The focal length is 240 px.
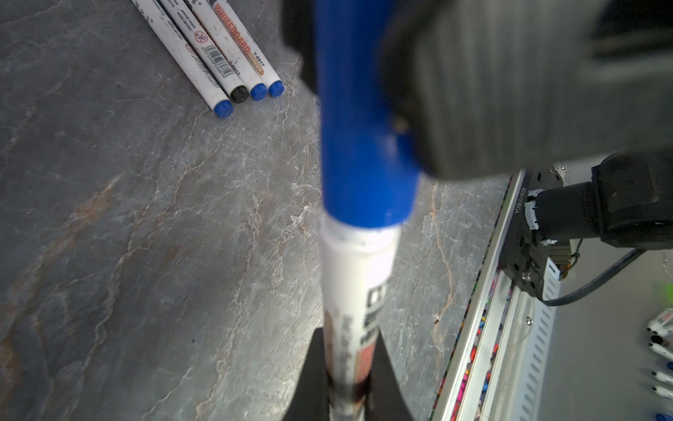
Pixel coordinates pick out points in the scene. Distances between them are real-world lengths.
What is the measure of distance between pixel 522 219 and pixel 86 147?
0.426 meters

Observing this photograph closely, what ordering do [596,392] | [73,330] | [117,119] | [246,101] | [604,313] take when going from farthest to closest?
1. [604,313]
2. [596,392]
3. [246,101]
4. [117,119]
5. [73,330]

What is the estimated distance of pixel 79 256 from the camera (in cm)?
13.5

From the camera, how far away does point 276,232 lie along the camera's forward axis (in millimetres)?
182

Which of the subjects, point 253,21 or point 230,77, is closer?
point 230,77

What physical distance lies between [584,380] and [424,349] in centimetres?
28.1

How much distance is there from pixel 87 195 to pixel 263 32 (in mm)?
175

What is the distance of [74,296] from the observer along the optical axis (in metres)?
0.131

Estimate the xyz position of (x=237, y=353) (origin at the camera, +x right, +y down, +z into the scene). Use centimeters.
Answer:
(-6.9, 9.1, 15.8)

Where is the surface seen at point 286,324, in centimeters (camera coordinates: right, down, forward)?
(-4.0, 8.0, 17.4)

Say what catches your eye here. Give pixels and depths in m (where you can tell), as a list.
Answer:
- printed label (375, 296)
- short blue cylindrical plastic cap (364, 139)
- grey veined stone-look tabletop (127, 218): 0.147 m

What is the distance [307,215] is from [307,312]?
71 millimetres

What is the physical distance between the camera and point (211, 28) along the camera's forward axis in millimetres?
178

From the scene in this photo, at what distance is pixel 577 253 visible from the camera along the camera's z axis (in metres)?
0.361

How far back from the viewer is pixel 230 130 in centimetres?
18.2

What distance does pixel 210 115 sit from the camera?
17.8cm

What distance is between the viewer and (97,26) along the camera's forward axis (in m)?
0.158
